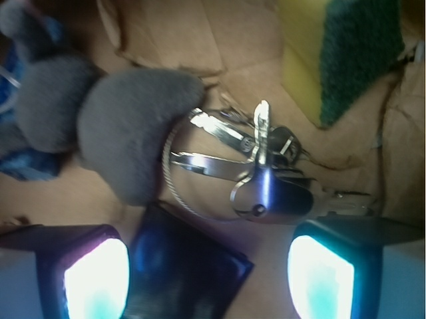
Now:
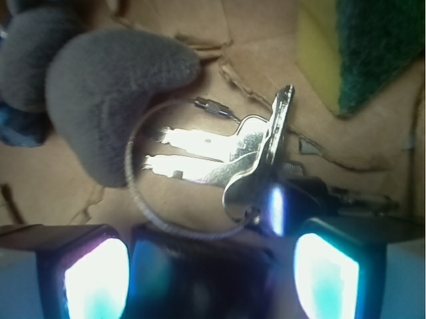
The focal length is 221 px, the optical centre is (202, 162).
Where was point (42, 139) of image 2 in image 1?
[57, 172]
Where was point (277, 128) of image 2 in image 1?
moved
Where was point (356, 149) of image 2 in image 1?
[335, 152]
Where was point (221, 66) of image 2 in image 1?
[220, 93]
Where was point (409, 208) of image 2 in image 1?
[380, 194]
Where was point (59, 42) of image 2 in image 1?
[85, 89]
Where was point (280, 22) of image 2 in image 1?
[265, 49]
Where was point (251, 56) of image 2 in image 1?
[244, 81]
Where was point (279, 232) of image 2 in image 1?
moved
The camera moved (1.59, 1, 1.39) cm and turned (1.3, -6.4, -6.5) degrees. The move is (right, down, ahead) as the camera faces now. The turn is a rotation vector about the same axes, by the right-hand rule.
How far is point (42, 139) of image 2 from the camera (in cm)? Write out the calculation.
Match in image 1: (57, 172)
Lens distortion: too large to triangulate
Estimated depth ≈ 10.0 cm
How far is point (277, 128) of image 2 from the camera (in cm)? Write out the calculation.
Match in image 1: it moved, so can't triangulate
Estimated depth ≈ 8.2 cm
